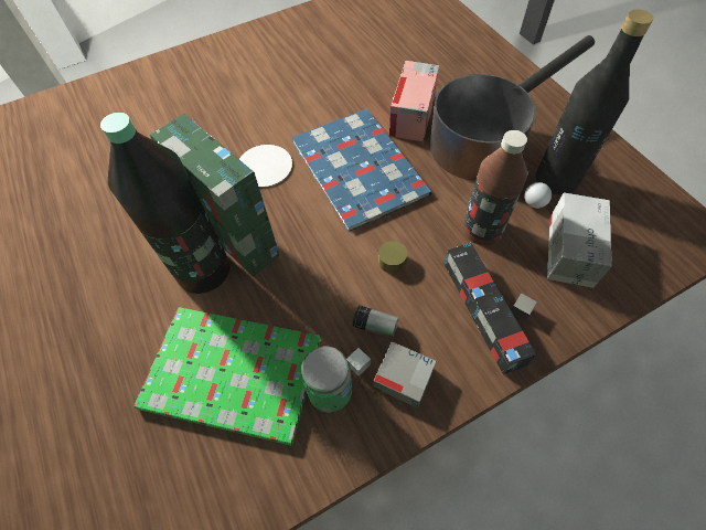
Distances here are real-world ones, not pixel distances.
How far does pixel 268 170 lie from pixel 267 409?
43.6cm

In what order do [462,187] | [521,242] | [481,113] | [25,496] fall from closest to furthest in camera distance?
1. [25,496]
2. [521,242]
3. [462,187]
4. [481,113]

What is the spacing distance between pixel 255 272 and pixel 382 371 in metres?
0.26

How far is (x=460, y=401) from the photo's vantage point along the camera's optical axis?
0.65 m

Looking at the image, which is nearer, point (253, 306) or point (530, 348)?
point (530, 348)

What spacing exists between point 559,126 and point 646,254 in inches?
9.83

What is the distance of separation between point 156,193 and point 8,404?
0.40 metres

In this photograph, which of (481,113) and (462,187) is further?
(481,113)

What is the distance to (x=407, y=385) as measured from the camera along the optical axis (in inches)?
24.82

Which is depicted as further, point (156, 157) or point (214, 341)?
point (214, 341)

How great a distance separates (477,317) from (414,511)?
3.132ft

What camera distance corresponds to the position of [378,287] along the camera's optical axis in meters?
0.74

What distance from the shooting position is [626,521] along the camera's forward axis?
4.484 feet

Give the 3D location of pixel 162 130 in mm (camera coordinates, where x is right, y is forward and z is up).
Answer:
(-260, 647, 183)

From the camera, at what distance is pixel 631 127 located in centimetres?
216.1

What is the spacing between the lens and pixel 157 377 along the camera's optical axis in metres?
0.66

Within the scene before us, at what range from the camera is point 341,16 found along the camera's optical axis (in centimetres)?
111.4

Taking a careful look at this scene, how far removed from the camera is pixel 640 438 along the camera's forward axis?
1.48 meters

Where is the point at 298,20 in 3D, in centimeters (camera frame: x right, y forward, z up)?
(-12.8, 111.0, 57.2)

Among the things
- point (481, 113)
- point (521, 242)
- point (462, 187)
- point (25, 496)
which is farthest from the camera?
point (481, 113)

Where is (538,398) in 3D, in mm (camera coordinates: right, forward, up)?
(609, 1553, -436)

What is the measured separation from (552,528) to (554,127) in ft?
3.71

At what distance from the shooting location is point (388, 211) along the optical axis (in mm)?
813
